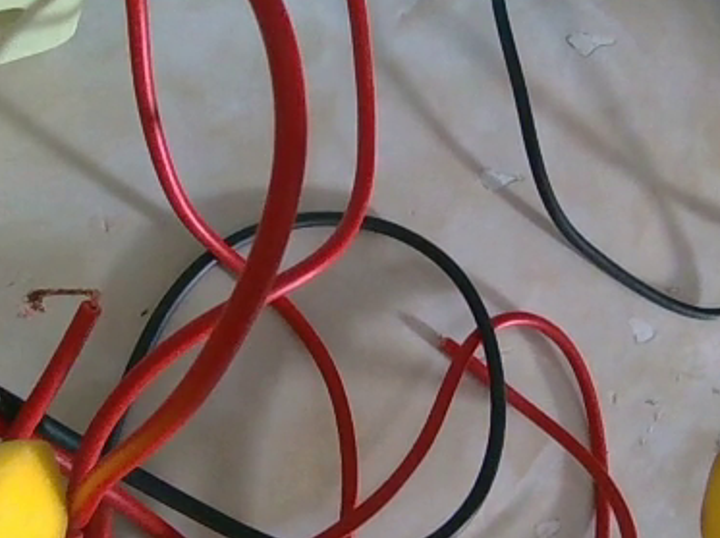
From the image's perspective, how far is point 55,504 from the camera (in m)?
0.097

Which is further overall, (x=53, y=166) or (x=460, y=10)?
(x=460, y=10)

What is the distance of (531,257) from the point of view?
18.3 cm

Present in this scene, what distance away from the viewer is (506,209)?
0.600 feet

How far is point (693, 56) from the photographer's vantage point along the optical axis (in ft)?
0.713

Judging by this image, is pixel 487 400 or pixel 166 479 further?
pixel 487 400

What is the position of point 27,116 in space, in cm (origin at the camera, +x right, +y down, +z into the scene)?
(-6.3, -2.9, 14.4)

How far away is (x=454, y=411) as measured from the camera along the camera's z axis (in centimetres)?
16.9

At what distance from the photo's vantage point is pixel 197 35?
0.523 feet

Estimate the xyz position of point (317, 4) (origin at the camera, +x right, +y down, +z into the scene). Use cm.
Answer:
(-1.0, -6.1, 17.1)

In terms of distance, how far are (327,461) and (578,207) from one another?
0.090 metres

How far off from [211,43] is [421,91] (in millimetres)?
51

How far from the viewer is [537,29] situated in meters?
0.196

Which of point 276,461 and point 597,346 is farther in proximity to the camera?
point 597,346

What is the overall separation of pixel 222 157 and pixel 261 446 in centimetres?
5.9

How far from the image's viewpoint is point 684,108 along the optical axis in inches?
8.36

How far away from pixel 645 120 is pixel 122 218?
141 millimetres
